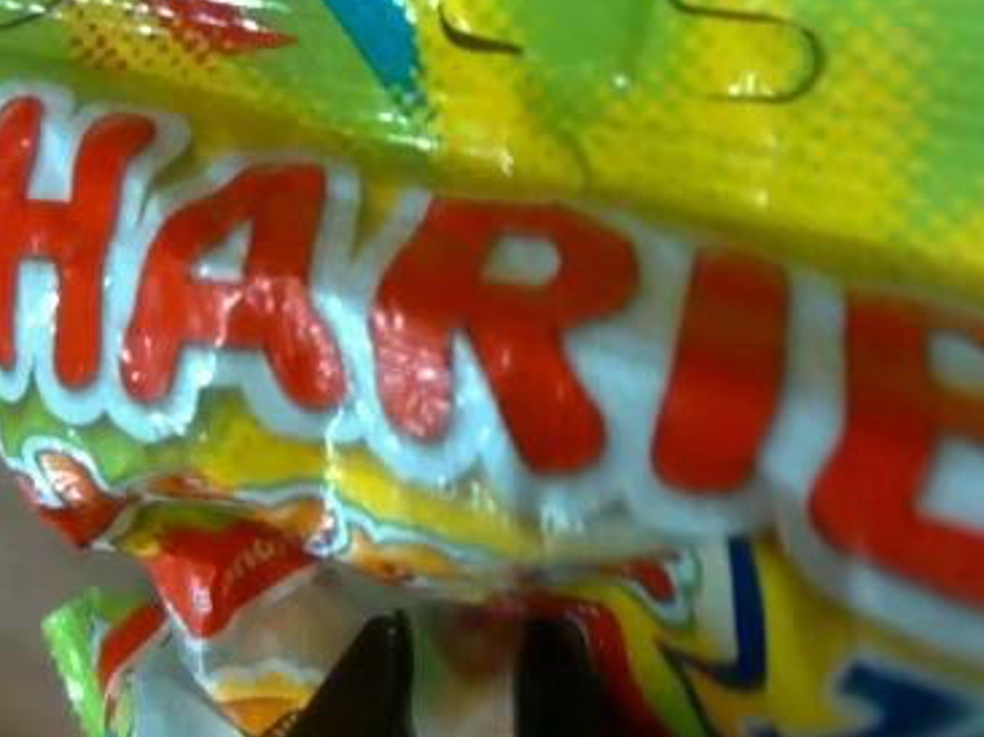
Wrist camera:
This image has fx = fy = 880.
> Fingertips to the packet at (x=574, y=216): how far?
About 5.1 centimetres straight-line.
